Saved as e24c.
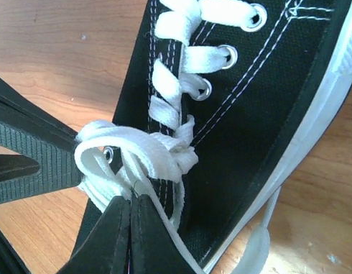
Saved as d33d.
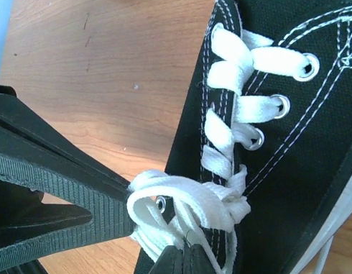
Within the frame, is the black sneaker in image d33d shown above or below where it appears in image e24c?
below
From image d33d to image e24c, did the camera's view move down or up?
down
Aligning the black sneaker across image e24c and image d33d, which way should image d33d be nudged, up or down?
up
